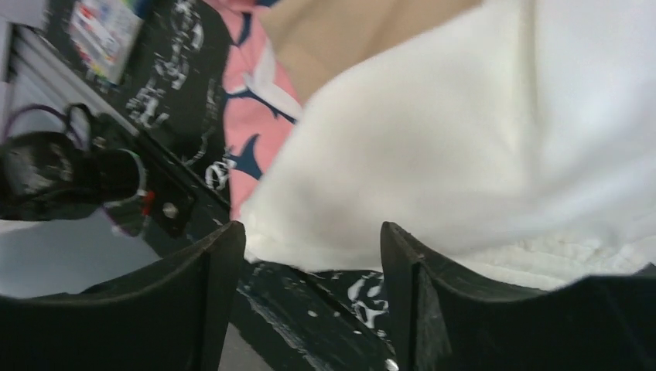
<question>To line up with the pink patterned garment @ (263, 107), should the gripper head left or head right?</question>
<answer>left</answer>
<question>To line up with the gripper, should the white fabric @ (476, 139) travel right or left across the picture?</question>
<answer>left</answer>
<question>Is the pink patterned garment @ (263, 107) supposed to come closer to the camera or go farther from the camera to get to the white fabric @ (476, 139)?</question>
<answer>closer</answer>
